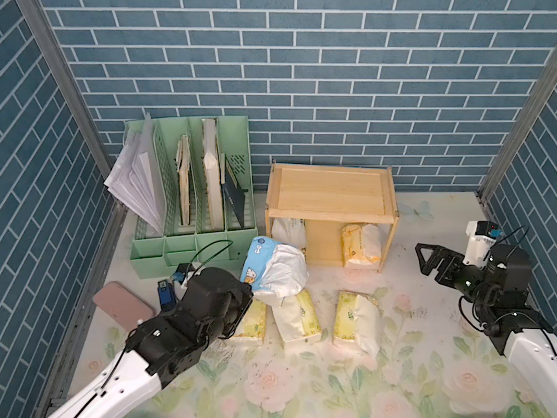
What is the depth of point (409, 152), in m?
1.16
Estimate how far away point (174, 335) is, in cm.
53.4
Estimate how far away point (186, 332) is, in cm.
56.1
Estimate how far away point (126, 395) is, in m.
0.47
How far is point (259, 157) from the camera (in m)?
1.18
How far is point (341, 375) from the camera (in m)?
0.87
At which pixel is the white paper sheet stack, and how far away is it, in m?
(138, 177), 0.903 m
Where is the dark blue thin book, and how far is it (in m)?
(235, 196), 1.044 m
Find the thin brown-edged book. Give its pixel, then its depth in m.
(184, 151), 1.031 m
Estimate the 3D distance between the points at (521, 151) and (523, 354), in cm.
76.7
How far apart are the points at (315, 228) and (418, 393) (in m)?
0.49
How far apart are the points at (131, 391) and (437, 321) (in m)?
0.75
